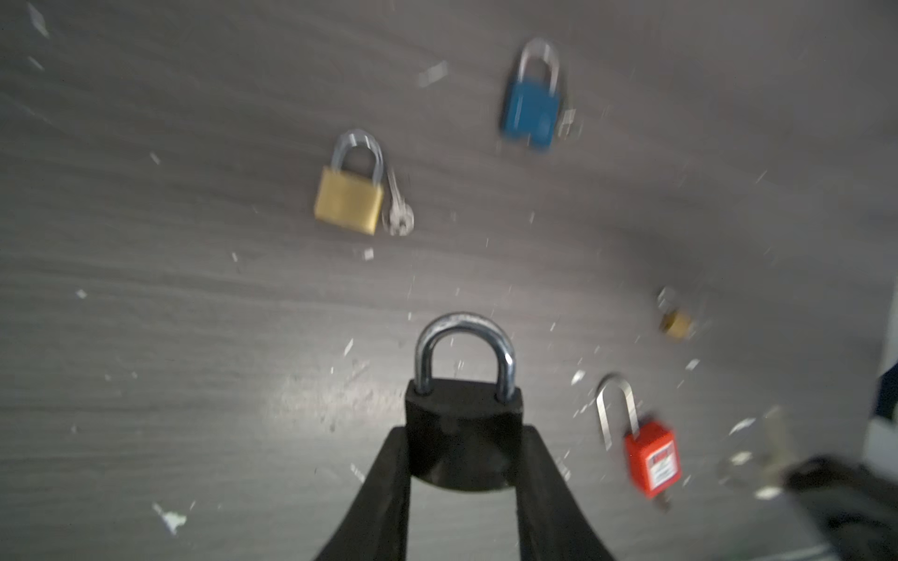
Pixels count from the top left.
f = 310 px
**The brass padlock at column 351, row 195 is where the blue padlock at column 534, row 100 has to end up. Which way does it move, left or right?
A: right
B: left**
B

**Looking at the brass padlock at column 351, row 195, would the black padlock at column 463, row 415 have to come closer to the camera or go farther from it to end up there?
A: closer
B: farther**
B

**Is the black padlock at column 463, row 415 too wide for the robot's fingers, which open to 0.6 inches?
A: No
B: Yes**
B

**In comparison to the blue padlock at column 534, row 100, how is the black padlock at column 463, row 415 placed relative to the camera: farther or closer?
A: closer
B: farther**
A

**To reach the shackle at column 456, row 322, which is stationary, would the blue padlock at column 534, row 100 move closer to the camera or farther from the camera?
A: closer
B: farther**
A

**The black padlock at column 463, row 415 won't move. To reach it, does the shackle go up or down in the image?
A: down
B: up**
A

